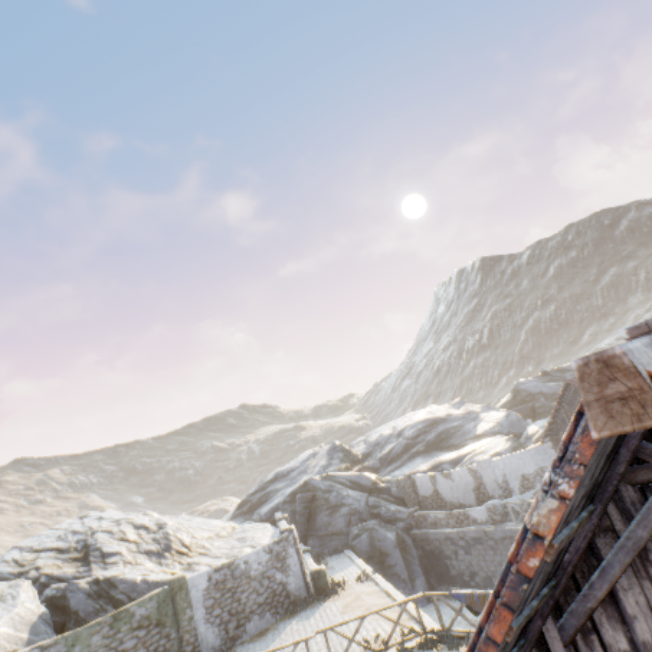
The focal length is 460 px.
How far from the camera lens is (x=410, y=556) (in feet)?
92.2

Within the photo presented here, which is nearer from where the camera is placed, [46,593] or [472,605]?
[472,605]

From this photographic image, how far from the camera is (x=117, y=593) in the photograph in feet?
61.1

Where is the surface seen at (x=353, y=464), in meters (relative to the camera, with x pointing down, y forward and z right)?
(12.27, 41.10, 2.24)

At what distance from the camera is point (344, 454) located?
4087 cm

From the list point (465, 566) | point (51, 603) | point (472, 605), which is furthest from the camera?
point (465, 566)

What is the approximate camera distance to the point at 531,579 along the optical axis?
7.27ft

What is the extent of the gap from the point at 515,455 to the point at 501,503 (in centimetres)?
323

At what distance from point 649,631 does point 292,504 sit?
33.2m

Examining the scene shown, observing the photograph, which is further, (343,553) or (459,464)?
(459,464)

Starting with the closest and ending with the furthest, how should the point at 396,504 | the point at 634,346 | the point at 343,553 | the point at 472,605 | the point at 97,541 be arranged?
the point at 634,346, the point at 472,605, the point at 97,541, the point at 343,553, the point at 396,504

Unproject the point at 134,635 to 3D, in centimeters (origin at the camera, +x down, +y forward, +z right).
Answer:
(1103, 1620, -685)

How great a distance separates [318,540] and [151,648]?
15.6 metres

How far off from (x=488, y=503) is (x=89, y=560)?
20622 millimetres

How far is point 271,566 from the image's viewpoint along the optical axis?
68.0 feet

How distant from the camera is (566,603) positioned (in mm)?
2739

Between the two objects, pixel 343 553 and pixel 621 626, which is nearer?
pixel 621 626

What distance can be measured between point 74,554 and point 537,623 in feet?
91.1

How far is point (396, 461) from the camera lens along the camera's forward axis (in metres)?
39.8

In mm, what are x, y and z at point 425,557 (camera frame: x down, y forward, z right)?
(14010, 28499, 5847)

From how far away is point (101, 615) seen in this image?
17804mm

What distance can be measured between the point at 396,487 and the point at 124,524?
18.1 meters

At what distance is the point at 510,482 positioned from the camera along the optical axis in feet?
86.1
